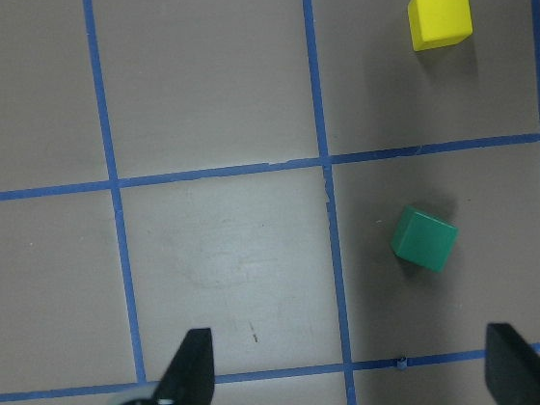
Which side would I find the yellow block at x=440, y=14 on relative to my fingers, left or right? right
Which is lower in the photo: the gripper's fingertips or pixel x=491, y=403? pixel x=491, y=403
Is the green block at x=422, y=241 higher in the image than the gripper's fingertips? yes
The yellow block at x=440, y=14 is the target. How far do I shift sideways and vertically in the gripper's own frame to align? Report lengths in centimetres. right by 11.2 cm, up by 18.2 cm
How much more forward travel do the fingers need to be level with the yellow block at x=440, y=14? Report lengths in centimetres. 30.3 cm
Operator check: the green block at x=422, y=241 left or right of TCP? right
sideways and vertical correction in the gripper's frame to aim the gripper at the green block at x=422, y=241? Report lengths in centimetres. right by 9.9 cm, down by 4.4 cm
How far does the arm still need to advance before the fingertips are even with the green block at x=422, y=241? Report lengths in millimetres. 294 mm
